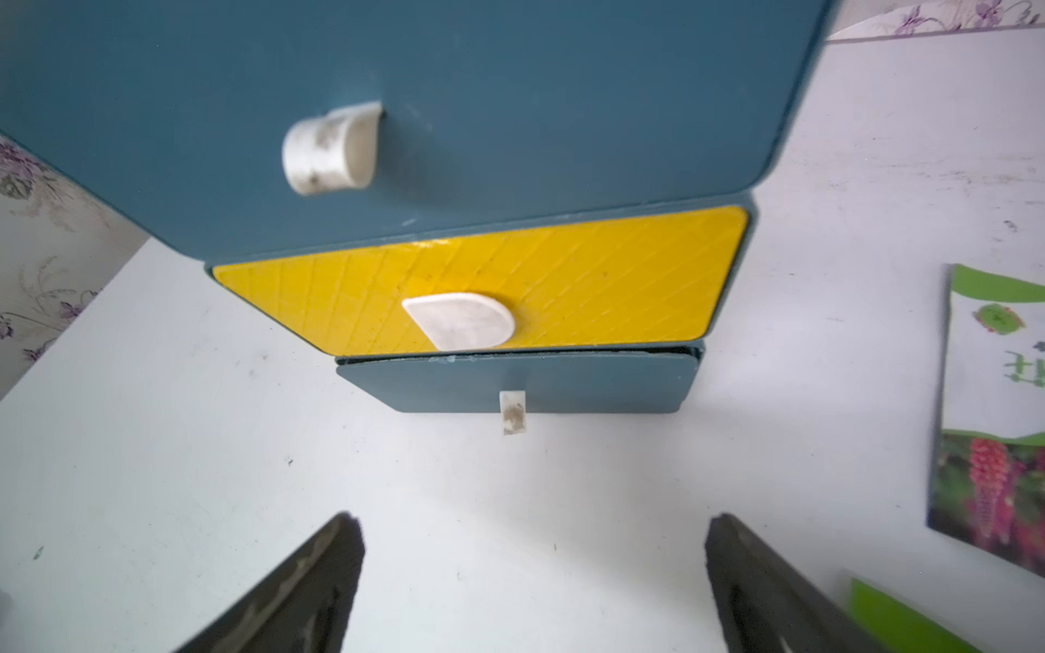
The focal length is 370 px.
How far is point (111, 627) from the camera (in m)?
0.229
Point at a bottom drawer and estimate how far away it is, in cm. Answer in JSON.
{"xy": [593, 379], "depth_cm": 18.1}
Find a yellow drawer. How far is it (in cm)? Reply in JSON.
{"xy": [607, 282], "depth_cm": 12.1}
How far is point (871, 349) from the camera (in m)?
0.210
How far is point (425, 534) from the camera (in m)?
0.214
